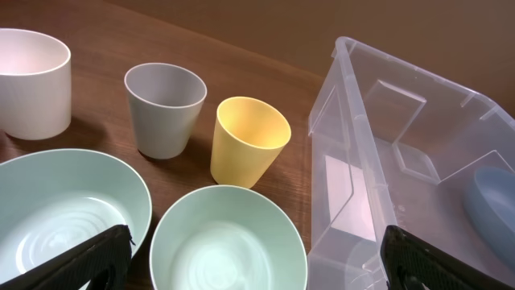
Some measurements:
I'm wondering whether the grey cup at (166,91) is less wide than 100 mm. True or false?
True.

The grey cup at (166,91): how long?
About 99 mm.

Compute the depth of the yellow cup at (253,131) in camera coordinates.
About 301 mm.

